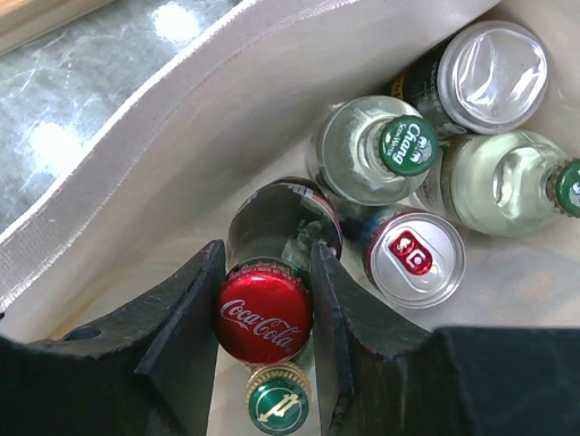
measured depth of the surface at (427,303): 9.5 inches
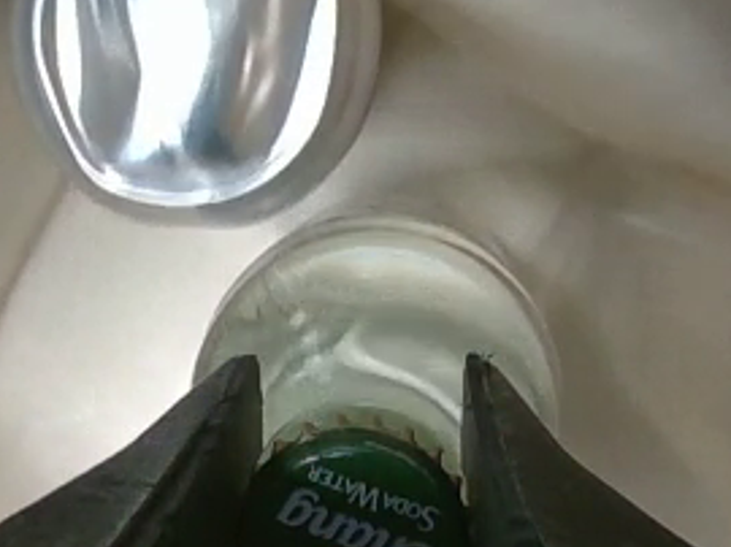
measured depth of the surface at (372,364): 5.8 inches
